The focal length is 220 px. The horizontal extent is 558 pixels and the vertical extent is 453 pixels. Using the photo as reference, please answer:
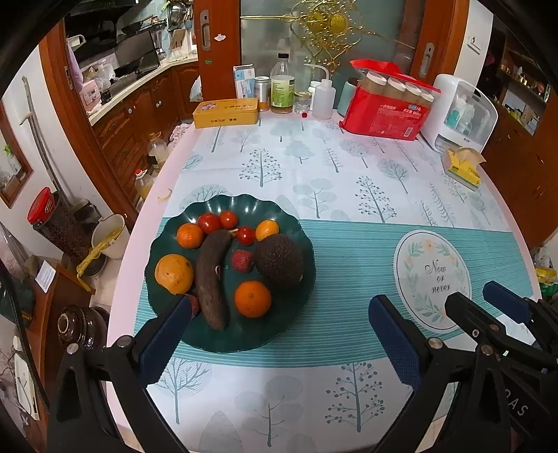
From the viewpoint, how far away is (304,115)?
56.9 cm

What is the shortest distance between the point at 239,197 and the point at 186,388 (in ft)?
0.976

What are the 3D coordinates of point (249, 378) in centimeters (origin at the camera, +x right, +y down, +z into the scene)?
(-3.5, 17.4, 22.0)

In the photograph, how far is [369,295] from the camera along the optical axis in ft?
0.934

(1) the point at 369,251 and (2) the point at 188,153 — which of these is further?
(2) the point at 188,153

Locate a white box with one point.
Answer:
(460,112)

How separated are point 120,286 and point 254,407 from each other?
0.881ft

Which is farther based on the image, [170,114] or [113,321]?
[170,114]

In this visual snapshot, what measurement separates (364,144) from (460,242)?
1.147ft

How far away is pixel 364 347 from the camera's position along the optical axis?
0.799 feet

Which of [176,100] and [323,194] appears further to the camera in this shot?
[176,100]

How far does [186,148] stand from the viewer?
46.9cm

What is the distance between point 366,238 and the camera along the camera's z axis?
340 mm

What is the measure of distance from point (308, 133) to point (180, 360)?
558 mm

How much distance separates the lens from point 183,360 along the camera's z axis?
225mm

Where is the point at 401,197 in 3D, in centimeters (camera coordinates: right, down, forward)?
(26.7, -8.3, 40.3)

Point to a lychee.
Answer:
[242,260]

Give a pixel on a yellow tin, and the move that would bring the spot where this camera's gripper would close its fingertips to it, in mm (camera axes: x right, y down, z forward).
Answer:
[227,112], offset (-136, -368, 368)

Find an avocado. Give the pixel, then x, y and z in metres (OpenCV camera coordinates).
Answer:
(279, 261), at (0.002, 0.030, 0.253)

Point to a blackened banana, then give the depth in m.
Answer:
[211, 279], 0.252 m

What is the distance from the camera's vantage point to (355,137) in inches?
20.76

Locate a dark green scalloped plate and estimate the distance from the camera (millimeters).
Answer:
(247, 333), 238 millimeters

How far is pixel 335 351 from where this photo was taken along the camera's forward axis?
0.242 metres
